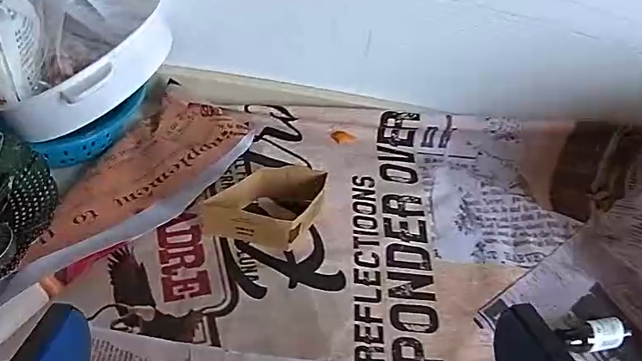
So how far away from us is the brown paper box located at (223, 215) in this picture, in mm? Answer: ~418 mm
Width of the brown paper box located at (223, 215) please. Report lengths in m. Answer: ~0.083 m
